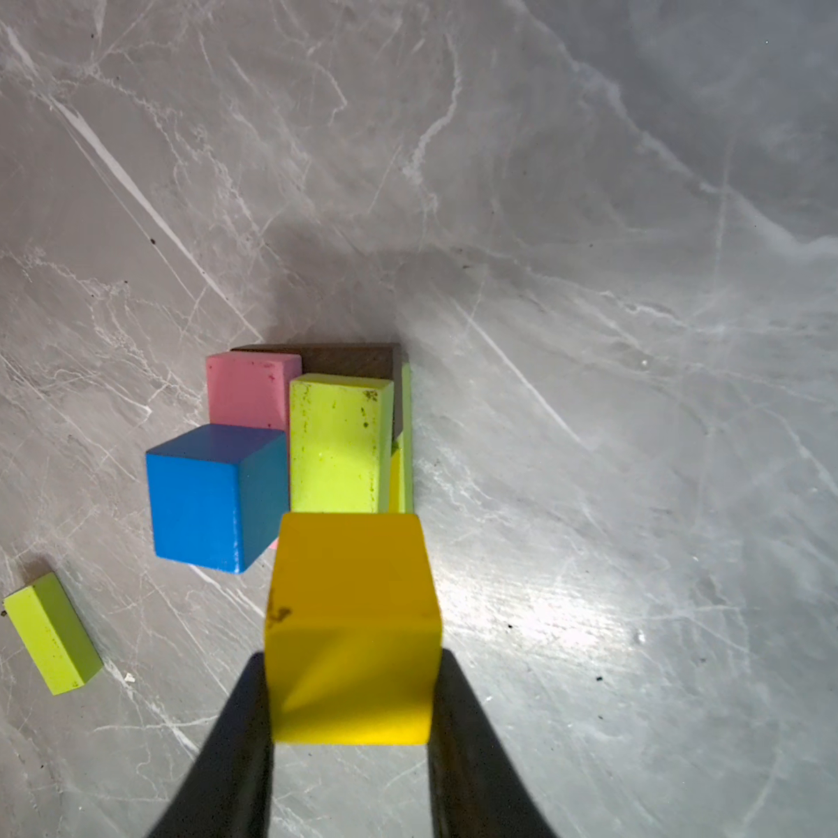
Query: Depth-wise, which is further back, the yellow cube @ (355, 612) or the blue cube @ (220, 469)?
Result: The blue cube is deeper.
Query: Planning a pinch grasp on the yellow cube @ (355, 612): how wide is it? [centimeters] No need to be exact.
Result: roughly 3 cm
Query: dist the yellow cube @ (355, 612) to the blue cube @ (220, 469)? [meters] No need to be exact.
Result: My estimate is 0.06 m.
